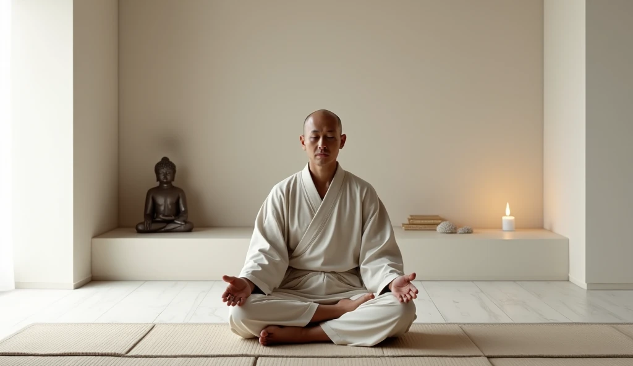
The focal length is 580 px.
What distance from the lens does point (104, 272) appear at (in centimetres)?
402

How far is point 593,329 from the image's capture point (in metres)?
2.66

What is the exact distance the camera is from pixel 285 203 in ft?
8.75

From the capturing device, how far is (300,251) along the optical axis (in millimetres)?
2623

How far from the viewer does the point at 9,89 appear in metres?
3.68

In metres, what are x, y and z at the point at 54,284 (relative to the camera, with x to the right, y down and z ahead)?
(-1.67, 0.65, 3.71)

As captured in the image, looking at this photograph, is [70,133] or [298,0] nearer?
[70,133]

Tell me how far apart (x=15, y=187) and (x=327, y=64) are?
7.82 feet

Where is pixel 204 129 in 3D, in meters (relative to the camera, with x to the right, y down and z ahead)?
(-0.88, -0.42, 4.59)

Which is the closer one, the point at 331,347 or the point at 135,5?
the point at 331,347

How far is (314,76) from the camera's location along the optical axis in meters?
4.56

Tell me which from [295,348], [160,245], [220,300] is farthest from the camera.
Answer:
[160,245]

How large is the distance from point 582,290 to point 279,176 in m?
2.29

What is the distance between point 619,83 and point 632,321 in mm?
1555

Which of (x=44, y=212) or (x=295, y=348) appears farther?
(x=44, y=212)

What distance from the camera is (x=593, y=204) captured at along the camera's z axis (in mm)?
3705

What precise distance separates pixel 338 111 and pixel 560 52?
1.67 m

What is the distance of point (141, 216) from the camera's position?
15.3ft

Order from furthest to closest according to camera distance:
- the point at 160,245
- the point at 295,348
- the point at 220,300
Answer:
1. the point at 160,245
2. the point at 220,300
3. the point at 295,348

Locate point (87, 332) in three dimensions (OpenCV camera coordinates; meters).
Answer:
(-1.03, 0.67, 2.62)

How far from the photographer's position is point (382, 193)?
4590mm

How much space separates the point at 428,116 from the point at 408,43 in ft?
1.94

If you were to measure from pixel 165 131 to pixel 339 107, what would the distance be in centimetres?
138
